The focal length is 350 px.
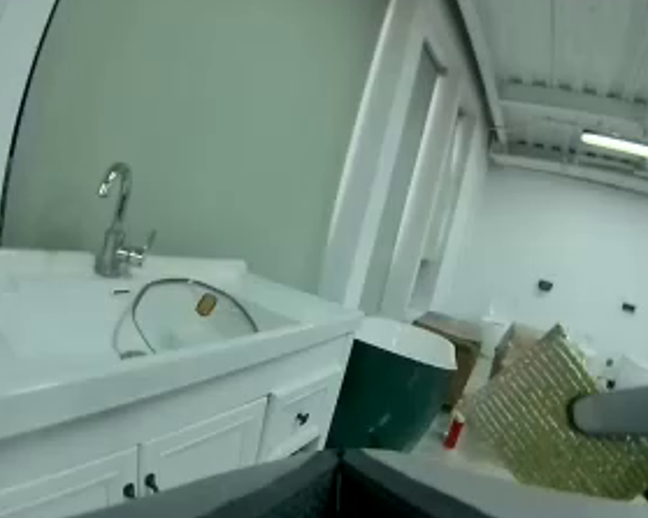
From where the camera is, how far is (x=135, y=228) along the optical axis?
3.342 feet

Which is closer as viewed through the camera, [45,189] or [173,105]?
[45,189]

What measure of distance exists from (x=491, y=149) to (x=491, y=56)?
159.2 centimetres

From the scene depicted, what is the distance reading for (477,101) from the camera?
3.253m

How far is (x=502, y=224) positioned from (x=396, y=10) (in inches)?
123.15

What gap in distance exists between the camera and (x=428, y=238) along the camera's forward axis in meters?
3.040

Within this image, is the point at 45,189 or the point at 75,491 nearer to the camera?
the point at 75,491

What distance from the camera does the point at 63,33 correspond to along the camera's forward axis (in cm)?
69.7

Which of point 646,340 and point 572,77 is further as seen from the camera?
point 646,340

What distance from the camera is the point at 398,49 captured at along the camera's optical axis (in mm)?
1896

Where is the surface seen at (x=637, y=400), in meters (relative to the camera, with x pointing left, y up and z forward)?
(-0.176, -0.077, 0.147)

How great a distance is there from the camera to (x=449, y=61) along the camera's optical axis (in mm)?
2638

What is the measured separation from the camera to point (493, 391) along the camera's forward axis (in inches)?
8.13

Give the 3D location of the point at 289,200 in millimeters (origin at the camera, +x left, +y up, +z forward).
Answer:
(162, 272, 1623)

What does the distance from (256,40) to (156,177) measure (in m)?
0.667

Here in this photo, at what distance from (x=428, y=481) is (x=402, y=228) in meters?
2.821

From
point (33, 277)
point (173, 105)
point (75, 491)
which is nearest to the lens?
point (75, 491)

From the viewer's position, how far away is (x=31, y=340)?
0.569 metres

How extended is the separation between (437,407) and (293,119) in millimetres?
1417

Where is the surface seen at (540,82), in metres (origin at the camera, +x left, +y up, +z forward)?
(-2.072, 1.739, 2.904)

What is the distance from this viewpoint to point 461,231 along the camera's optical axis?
370.4 cm

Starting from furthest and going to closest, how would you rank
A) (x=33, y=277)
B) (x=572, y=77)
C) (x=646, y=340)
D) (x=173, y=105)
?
1. (x=646, y=340)
2. (x=572, y=77)
3. (x=173, y=105)
4. (x=33, y=277)

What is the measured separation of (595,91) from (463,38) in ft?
4.602
